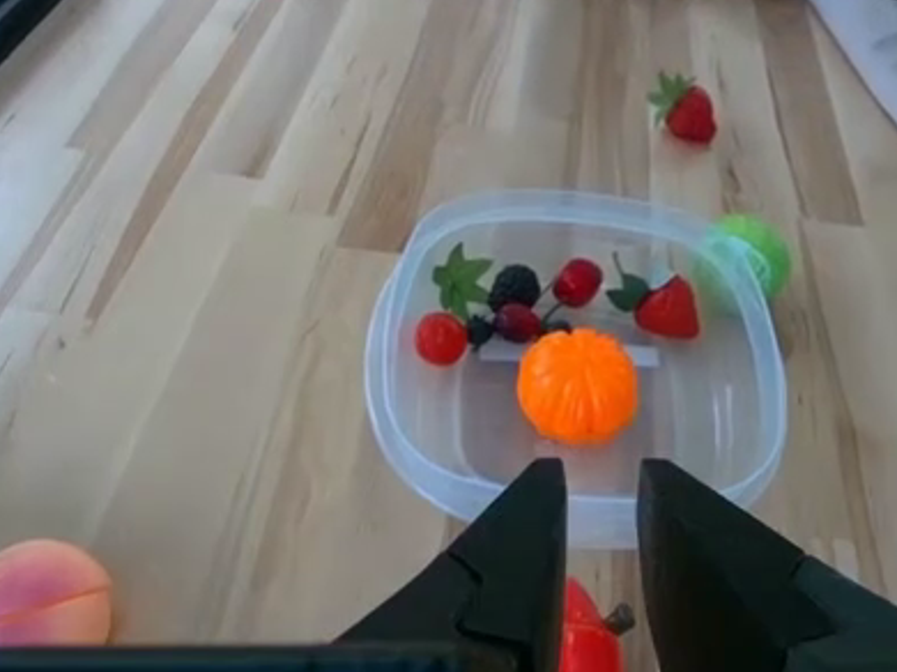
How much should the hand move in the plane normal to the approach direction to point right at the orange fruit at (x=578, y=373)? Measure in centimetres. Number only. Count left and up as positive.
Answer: (-0.2, -5.3)
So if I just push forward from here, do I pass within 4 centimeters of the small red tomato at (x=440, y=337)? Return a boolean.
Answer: False
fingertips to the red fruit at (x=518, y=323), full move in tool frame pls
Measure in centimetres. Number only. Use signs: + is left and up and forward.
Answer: (2.4, -4.5, 24.4)
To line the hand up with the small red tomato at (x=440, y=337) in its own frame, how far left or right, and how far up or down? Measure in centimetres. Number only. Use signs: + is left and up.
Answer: (6.0, -4.8)
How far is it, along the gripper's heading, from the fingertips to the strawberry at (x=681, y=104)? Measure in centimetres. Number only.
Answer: 39.9
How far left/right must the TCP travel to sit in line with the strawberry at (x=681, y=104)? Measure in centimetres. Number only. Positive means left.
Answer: -7.3
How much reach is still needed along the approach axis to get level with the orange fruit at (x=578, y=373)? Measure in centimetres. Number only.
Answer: 19.8
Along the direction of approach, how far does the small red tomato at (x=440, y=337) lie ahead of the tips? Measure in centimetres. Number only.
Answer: 23.1
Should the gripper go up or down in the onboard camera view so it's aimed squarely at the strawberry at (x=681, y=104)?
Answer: up
